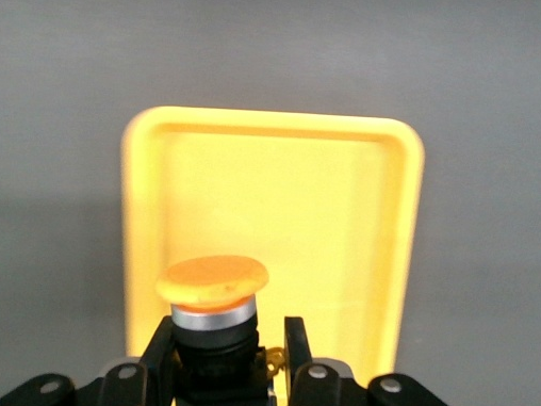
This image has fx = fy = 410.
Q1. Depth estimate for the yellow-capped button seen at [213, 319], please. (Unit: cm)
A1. 12.6

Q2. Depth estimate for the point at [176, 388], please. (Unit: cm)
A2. 13.6

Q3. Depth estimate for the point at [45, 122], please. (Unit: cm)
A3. 37.4

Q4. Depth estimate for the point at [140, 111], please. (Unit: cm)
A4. 37.9

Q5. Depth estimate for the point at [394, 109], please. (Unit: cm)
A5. 39.8

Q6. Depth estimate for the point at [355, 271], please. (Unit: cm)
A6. 43.2

